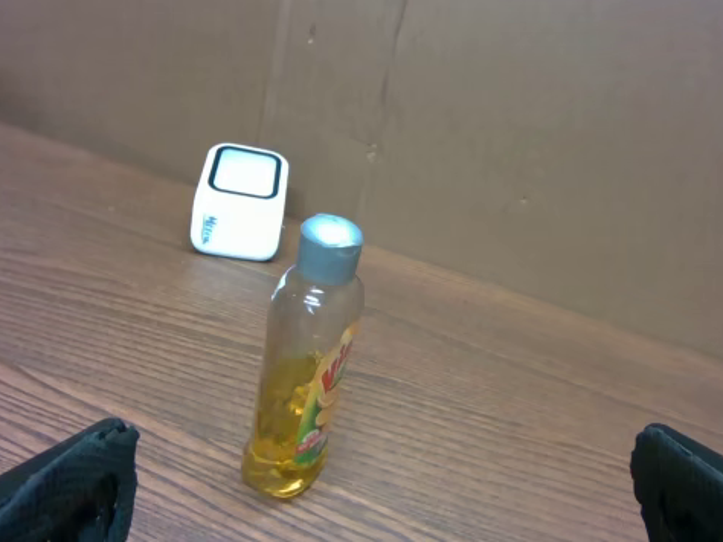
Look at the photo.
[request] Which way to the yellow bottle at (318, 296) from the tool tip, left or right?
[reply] left
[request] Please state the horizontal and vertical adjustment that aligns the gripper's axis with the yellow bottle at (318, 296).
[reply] 0.039 metres left; 0.043 metres down
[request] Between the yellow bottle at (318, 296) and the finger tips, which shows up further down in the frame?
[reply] the finger tips
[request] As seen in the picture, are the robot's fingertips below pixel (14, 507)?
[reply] no
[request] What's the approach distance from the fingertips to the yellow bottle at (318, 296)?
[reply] 0.140 metres
